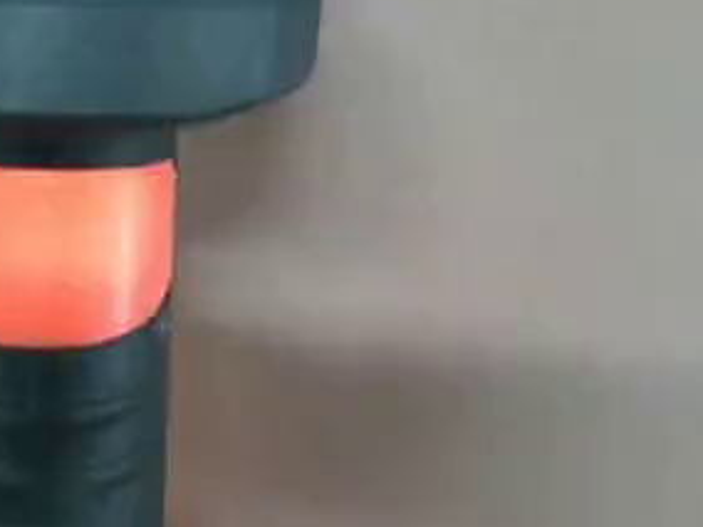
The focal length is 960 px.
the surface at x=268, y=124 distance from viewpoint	0.19 m
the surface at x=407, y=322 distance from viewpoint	0.20 m
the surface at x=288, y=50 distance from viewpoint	0.11 m
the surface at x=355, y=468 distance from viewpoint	0.20 m
